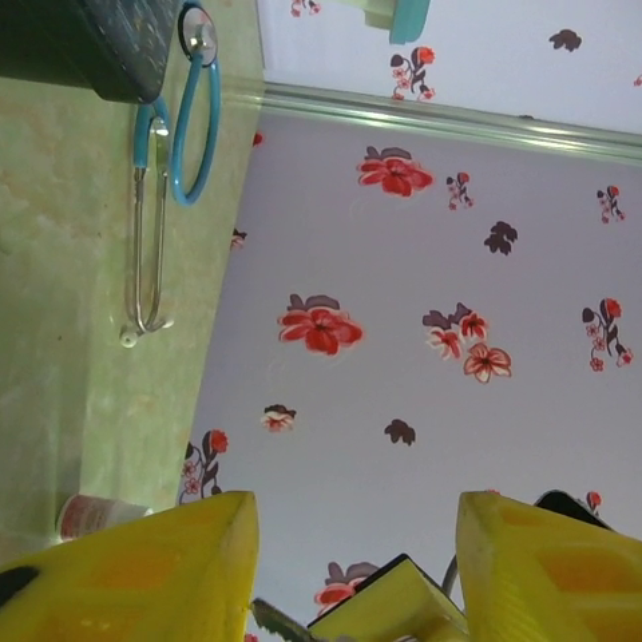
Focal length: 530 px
<question>Tell me the end-effector-frame translation to the blue stethoscope at pixel (197, 34).</question>
<answer>13.2 cm to the left, 6.9 cm up, 40.8 cm forward</answer>
